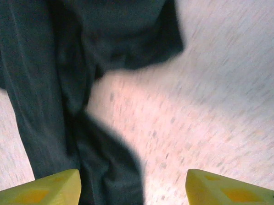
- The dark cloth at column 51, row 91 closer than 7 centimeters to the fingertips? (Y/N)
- N
